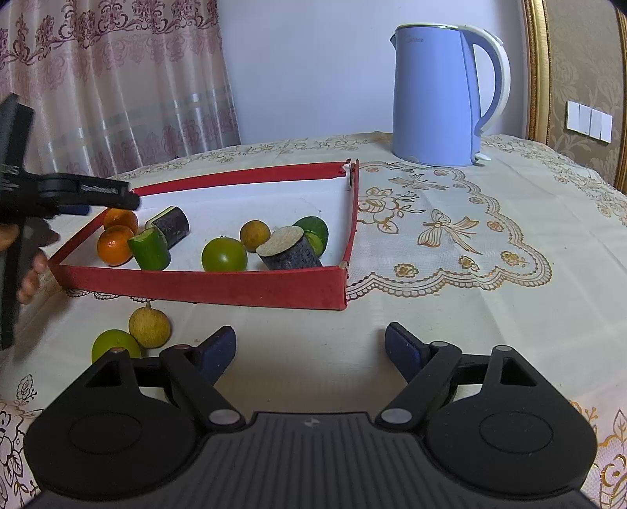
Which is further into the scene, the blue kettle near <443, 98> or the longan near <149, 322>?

blue kettle

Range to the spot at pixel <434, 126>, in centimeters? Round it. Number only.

38

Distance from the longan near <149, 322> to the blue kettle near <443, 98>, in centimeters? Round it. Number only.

45

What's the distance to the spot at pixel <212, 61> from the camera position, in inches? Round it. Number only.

43

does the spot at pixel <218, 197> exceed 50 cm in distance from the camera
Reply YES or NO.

NO

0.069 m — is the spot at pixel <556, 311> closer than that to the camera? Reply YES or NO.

NO

